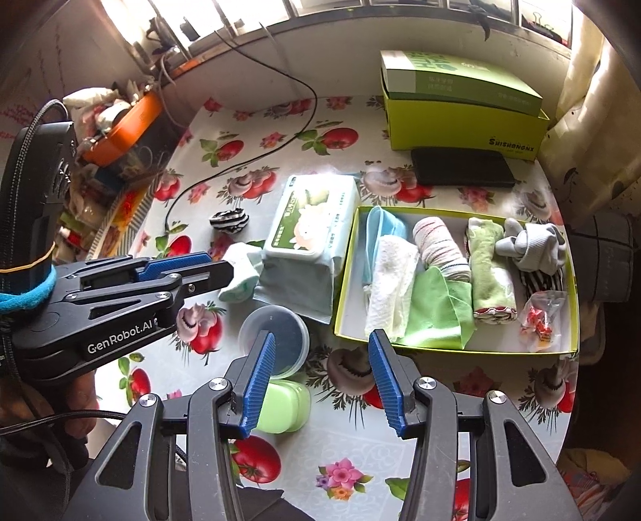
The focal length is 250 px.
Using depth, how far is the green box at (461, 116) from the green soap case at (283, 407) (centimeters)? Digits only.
42.1
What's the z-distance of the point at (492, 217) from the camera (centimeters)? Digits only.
23.1
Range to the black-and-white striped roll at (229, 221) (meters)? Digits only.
0.330
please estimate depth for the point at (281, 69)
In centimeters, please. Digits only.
39.1
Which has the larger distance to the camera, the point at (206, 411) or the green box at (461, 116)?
green box at (461, 116)
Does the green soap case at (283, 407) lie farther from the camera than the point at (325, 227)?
No.
